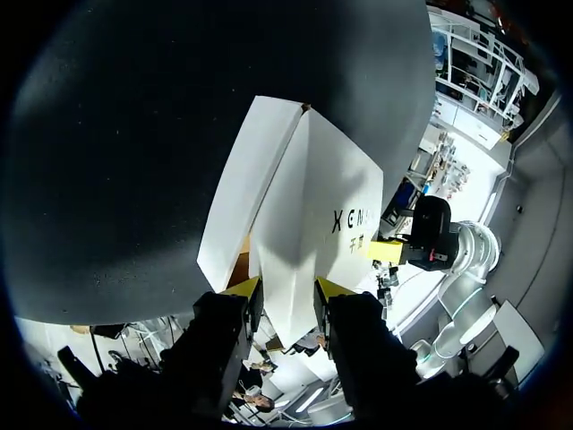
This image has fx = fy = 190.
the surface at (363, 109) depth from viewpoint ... 7.5 in.
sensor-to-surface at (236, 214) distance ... 4.3 in.
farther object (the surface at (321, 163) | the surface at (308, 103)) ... The surface at (308, 103).
